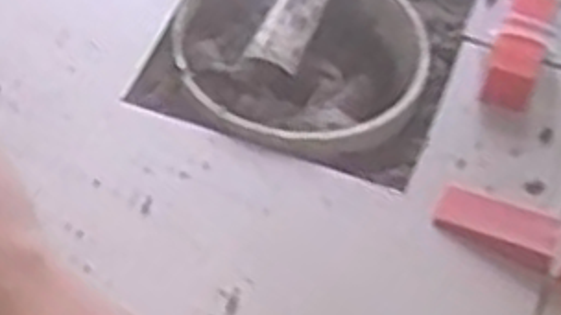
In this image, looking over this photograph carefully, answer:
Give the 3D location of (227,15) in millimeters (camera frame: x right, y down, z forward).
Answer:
(-24, -65, 526)

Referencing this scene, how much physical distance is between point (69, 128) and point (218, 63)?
0.268ft

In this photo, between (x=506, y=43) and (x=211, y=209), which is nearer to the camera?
(x=211, y=209)

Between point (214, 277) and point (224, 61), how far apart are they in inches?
4.78

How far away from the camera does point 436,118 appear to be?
48.8cm

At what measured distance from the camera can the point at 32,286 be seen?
11.32 inches

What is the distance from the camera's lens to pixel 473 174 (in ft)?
1.537

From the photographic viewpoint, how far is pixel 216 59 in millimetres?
511

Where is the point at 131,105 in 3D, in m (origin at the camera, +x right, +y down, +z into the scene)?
(-0.062, -0.022, 0.473)

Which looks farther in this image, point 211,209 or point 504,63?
point 504,63

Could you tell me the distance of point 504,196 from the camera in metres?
0.461

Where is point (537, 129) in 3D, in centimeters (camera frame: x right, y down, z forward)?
(10.5, -1.1, 48.3)

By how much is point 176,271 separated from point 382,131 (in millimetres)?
113

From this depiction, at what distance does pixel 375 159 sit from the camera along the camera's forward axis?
47.1 cm

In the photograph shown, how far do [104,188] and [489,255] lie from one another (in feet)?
0.495

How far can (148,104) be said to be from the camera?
0.477m

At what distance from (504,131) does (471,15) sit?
0.070 m

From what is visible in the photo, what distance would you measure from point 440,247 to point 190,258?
9.6cm

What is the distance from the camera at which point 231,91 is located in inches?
19.96

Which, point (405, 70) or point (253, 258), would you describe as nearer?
point (253, 258)

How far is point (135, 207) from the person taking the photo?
446 mm
